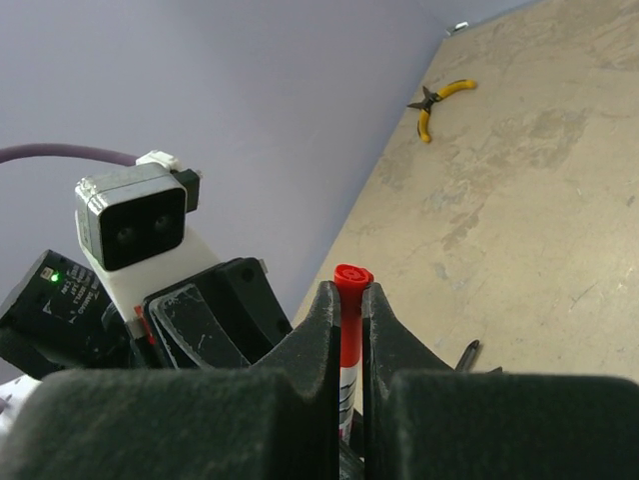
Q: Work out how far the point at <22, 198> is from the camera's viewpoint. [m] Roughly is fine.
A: 0.61 metres
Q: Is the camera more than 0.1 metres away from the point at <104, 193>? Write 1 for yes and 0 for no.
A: 1
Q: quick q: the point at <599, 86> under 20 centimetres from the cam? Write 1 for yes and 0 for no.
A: 0
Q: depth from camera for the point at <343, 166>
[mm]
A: 789 millimetres
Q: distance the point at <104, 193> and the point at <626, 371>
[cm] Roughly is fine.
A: 36 centimetres
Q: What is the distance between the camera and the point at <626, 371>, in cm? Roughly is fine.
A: 30 centimetres
